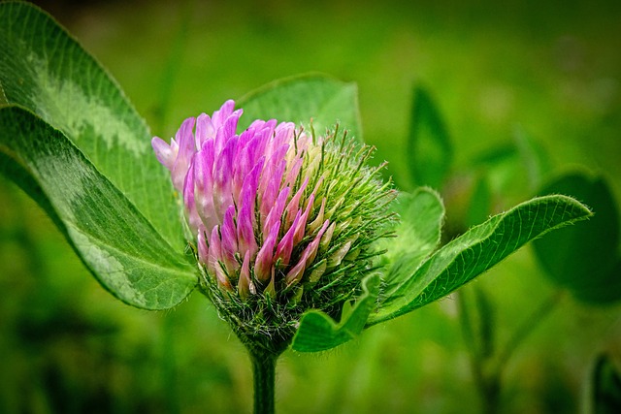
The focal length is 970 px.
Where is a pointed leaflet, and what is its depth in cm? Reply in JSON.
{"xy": [479, 252], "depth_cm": 9.7}
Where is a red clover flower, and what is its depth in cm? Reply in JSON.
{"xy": [277, 219], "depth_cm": 10.0}
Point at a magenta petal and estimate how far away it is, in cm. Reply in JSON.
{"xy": [248, 212], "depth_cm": 9.9}
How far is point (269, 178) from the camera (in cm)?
10.2
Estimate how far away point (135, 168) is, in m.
0.118
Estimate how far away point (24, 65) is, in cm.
10.9
